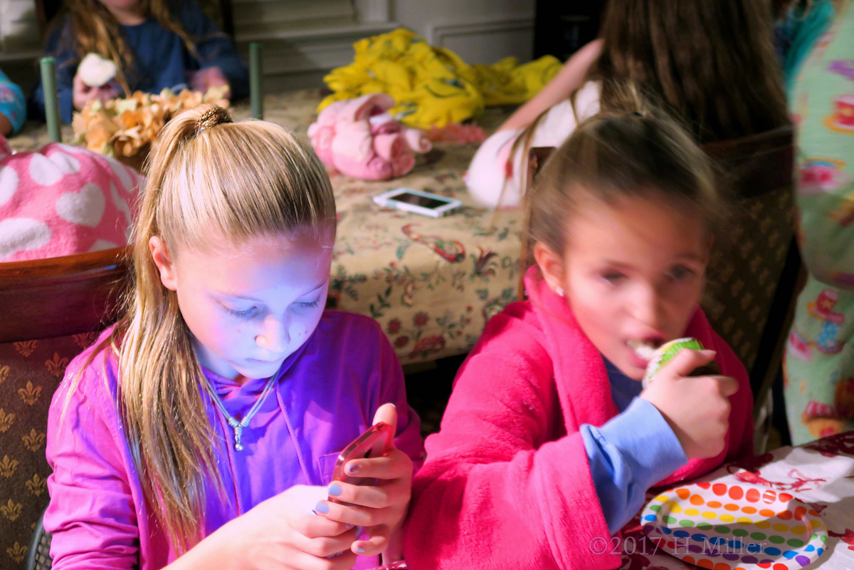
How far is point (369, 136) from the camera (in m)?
1.848
